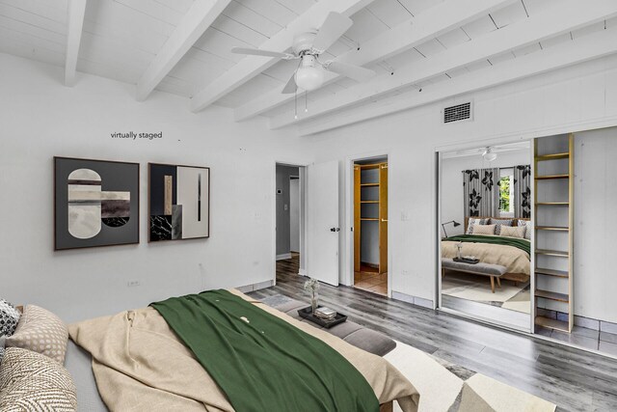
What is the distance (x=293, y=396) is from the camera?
133 centimetres

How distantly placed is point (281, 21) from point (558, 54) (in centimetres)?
249

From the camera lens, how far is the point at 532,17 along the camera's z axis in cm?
225

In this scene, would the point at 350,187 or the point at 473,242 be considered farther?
the point at 350,187

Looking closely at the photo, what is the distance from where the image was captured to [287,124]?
4.70 metres

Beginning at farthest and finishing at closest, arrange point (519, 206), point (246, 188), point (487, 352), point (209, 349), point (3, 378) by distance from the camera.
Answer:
point (246, 188) → point (519, 206) → point (487, 352) → point (209, 349) → point (3, 378)

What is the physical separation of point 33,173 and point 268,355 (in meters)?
3.06

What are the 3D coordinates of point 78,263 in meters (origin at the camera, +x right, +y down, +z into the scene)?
(-2.48, 0.62, 3.19)

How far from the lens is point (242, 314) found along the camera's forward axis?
2193mm

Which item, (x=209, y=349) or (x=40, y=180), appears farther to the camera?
(x=40, y=180)

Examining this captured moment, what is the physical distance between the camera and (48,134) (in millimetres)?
3010

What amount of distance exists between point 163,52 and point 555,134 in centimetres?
392

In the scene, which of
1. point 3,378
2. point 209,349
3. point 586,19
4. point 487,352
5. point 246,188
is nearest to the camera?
point 3,378

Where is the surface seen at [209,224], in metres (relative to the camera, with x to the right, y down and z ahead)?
(-1.40, 0.26, 4.18)

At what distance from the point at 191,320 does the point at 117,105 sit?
2.78m

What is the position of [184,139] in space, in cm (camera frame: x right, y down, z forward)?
(-167, -89, 398)

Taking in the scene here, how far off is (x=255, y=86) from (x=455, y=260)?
3.43 meters

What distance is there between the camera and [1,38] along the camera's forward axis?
2549 mm

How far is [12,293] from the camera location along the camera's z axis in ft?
9.36

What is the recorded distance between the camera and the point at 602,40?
96.7 inches

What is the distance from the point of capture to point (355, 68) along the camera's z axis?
2.25 meters

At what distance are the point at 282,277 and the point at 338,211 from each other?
1.67m

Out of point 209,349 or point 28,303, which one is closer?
point 209,349
